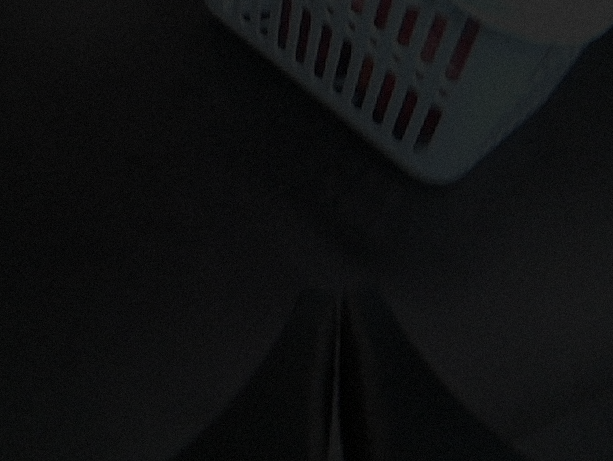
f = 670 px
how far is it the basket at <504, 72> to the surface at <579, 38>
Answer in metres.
Looks like 0.040 meters.
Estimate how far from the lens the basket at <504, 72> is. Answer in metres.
Somewhere near 0.318 meters.
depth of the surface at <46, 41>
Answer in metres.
Around 0.421 meters.
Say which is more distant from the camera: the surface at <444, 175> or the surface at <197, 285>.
The surface at <444, 175> is farther.
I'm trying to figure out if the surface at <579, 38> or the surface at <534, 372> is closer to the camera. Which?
The surface at <579, 38> is closest.
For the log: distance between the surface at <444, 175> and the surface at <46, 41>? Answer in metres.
Around 0.263 meters, point to point.
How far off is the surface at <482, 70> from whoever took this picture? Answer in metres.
Looks like 0.320 meters.
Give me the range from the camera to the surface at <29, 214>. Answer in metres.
Roughly 0.348 meters.
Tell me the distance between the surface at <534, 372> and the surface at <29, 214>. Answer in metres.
approx 0.271 meters
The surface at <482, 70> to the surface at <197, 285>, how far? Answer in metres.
The distance is about 0.178 meters.
